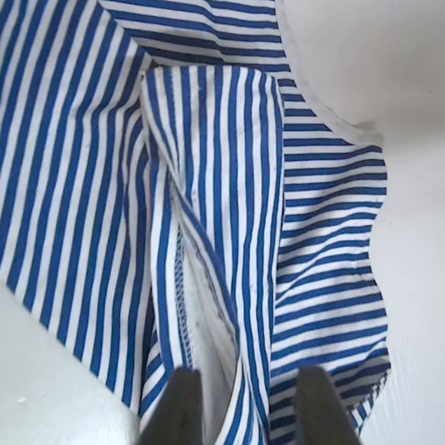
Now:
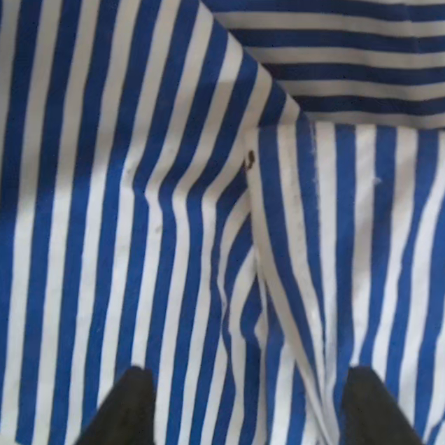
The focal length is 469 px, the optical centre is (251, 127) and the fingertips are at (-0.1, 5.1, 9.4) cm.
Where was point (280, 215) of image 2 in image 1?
[156, 101]
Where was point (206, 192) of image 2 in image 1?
[118, 110]
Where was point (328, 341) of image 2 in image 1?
[181, 171]
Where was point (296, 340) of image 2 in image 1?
[166, 161]
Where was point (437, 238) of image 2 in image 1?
[229, 118]
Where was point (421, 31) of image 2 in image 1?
[225, 58]
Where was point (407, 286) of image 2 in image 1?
[218, 143]
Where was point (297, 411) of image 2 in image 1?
[166, 220]
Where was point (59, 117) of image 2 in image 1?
[43, 68]
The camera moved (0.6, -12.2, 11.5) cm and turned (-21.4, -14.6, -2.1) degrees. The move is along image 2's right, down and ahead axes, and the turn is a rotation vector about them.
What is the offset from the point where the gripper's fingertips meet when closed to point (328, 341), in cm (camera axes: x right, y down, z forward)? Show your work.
Same point in image 1: (181, 171)
Lens distortion: small
Corrected for the turn = (181, 171) rotated by (21.4, 14.6, 2.1) degrees = (304, -9)
Parallax in y = -9 − 341 = -350 px
Pixels from centre = -9 − 127 = -136 px
Depth = (focal length × move down − pixels from centre × move ahead) / parallax = (469 × (-12.2) − (-136) × 11.5) / (-350) = (-5721.8 − (-1564)) / (-350) = -4157.8 / (-350) = 11.9 cm
Right of the camera ≈ 2.0 cm
Down from the camera ≈ 5.1 cm
From the fingertips = (right, down, depth) − fingertips = (2.0, 5.1, 11.9) − (-0.1, 5.1, 9.4) = (2.1, 0.0, 2.5) cm
If I closed now, would that point be between the fingertips? no
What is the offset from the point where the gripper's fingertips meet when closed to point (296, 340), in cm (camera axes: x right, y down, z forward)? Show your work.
Same point in image 1: (166, 161)
Lens distortion: small
Corrected for the turn = (166, 161) rotated by (21.4, 14.6, 2.1) degrees = (289, -20)
Parallax in y = -20 − 340 = -360 px
Pixels from centre = -20 − 127 = -147 px
Depth = (focal length × move down − pixels from centre × move ahead) / parallax = (469 × (-12.2) − (-147) × 11.5) / (-360) = (-5721.8 − (-1690.5)) / (-360) = -4031.3 / (-360) = 11.2 cm
Right of the camera ≈ 1.1 cm
Down from the camera ≈ 4.8 cm
From the fingertips = (right, down, depth) − fingertips = (1.1, 4.8, 11.2) − (-0.1, 5.1, 9.4) = (1.2, -0.3, 1.8) cm
If I closed now, would that point be between the fingertips? no
